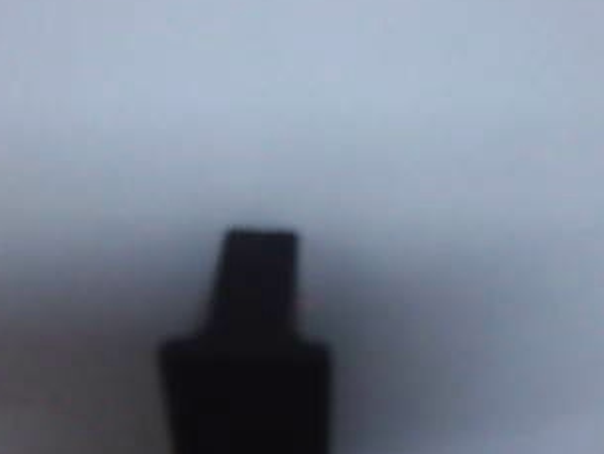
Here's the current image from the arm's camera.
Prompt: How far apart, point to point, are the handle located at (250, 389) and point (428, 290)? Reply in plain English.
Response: From the handle located at (250, 389) to point (428, 290) it is 1.7 centimetres.

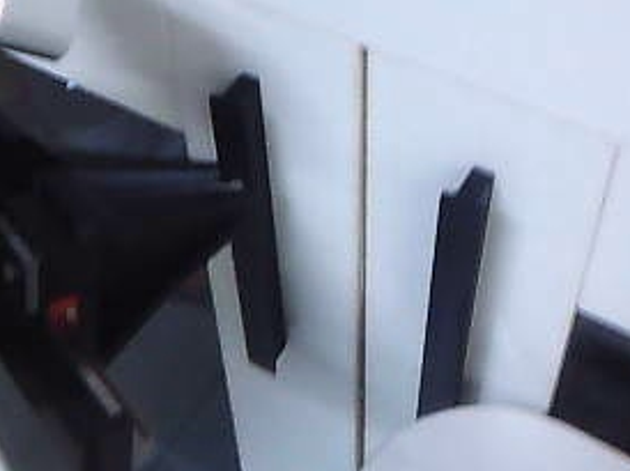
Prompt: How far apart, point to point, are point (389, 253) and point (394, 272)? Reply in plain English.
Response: From point (389, 253) to point (394, 272) it is 0.8 centimetres.

